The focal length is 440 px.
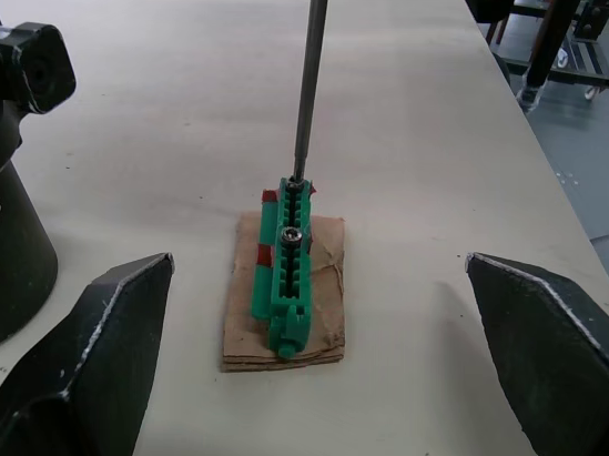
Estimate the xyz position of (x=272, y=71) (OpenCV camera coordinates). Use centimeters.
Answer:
(-1.6, -7.4, 21.1)

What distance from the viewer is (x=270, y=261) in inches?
4.08

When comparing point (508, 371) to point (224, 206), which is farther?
point (224, 206)

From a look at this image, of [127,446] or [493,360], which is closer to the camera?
[127,446]

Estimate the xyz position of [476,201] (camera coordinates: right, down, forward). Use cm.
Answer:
(5.5, -0.8, 14.2)

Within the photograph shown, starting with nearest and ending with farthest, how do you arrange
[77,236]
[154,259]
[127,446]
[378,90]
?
[127,446]
[154,259]
[77,236]
[378,90]

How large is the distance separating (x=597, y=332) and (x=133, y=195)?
12.5cm

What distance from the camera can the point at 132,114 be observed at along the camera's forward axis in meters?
0.177

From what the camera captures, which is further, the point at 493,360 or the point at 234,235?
the point at 234,235

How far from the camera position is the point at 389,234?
0.423 ft

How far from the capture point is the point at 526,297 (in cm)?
7.9

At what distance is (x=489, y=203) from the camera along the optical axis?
141 mm

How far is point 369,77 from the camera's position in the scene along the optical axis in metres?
0.210

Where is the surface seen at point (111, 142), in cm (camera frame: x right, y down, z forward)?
(-7.2, -3.2, 16.1)

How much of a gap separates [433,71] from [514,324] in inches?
6.53

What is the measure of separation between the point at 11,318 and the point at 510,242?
13.2 cm

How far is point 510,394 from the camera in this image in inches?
3.35

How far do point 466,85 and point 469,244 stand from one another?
4.35 inches

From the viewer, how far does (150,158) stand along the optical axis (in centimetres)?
15.4

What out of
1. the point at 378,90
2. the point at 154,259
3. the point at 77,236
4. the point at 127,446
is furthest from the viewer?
the point at 378,90

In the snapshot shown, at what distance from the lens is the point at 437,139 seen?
0.170 meters

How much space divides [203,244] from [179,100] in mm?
90
